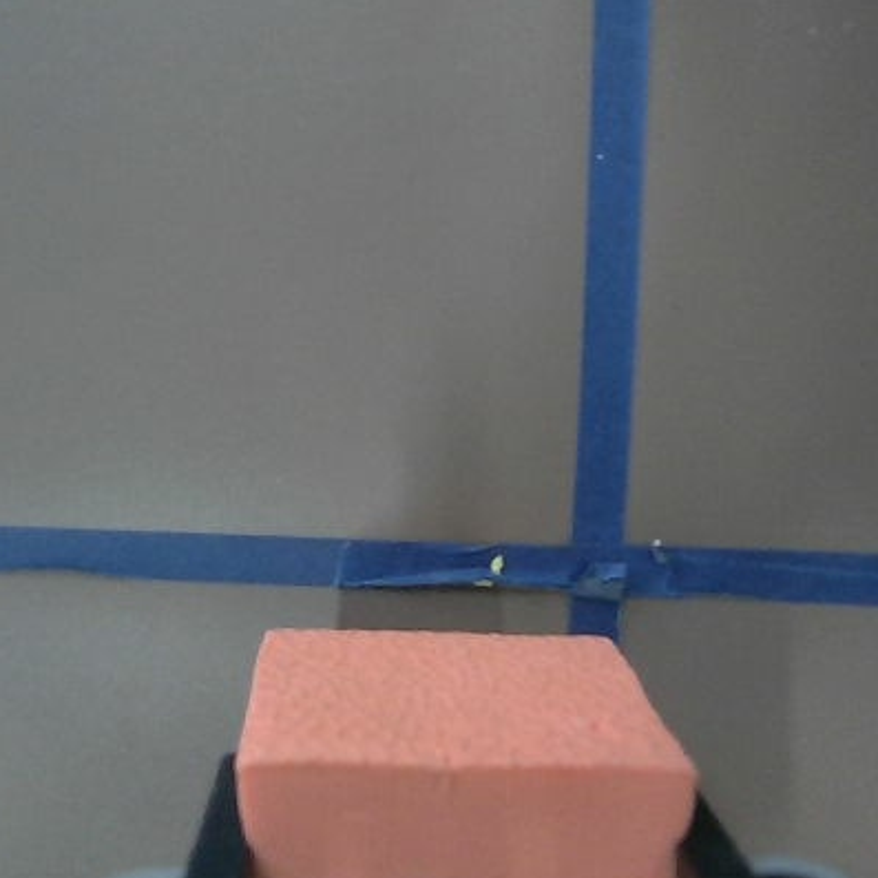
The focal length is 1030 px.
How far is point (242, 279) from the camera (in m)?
0.21
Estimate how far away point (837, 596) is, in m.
0.20
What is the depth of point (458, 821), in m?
0.13
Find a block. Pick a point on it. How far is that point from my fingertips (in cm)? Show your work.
Where the fingertips would meet: pixel (445, 807), depth ≈ 16.0 cm
Block: pixel (461, 797), depth ≈ 12.6 cm
Forward = object depth - fingertip depth = 12.6 - 16.0 = -3.4 cm
Right of the fingertips ≈ -0.1 cm
Down from the fingertips ≈ -1.3 cm
Distance = sqrt(forward^2 + right^2 + down^2) = sqrt((-3.4)^2 + (-0.1)^2 + (-1.3)^2) = 3.6 cm
